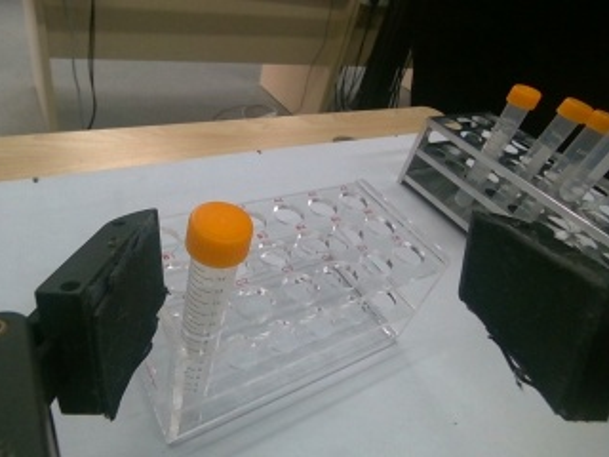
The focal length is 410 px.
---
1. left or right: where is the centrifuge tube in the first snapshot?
right
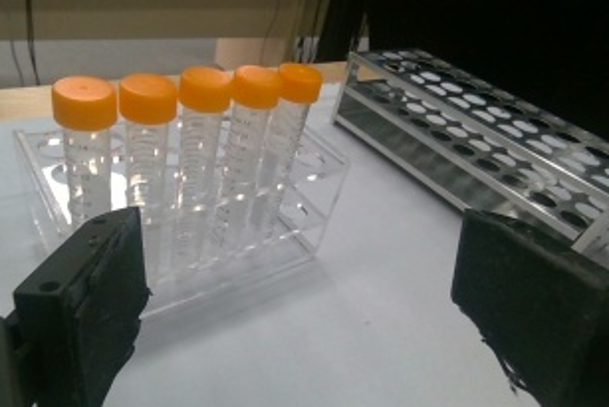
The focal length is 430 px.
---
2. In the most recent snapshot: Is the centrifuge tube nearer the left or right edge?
left
